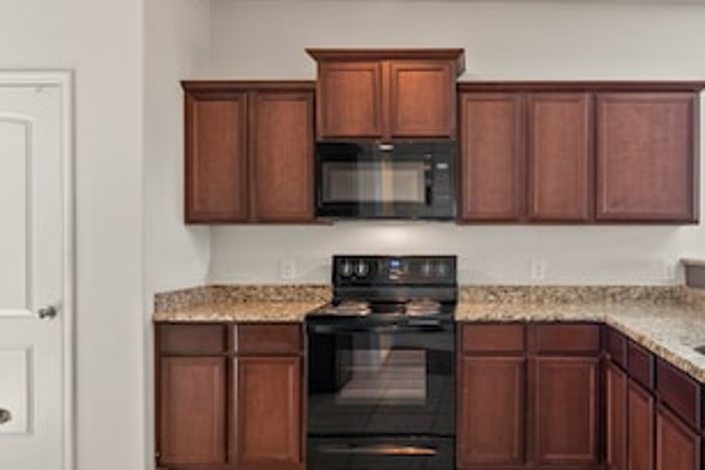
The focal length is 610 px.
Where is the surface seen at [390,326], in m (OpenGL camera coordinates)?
(0.23, -0.49, -3.33)

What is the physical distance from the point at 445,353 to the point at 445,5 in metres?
2.24

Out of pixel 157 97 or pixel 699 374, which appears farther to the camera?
pixel 157 97

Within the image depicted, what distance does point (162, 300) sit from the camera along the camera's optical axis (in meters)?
3.63

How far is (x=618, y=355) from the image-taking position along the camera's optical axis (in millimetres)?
2916

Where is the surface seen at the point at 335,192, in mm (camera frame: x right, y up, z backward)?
(-66, 249, -3714)

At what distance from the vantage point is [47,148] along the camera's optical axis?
3.56 meters

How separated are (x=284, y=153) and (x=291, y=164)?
79 millimetres

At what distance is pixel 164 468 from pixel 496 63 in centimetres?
309

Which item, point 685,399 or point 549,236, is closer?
point 685,399

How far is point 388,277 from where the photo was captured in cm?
393

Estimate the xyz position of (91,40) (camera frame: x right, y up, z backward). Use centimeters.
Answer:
(-131, 101, -354)

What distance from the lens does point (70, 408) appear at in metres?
3.51

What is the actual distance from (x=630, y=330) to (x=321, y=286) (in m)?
2.05

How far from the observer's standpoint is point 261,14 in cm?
417

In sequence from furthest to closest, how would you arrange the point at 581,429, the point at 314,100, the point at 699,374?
the point at 314,100
the point at 581,429
the point at 699,374

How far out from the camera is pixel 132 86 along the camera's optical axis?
138 inches

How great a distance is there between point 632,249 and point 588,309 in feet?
1.93

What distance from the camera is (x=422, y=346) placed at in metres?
3.29

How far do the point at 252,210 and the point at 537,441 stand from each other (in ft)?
6.98

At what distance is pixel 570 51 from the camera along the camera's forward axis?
151 inches

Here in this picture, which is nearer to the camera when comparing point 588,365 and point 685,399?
point 685,399

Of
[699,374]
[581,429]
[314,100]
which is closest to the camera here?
[699,374]
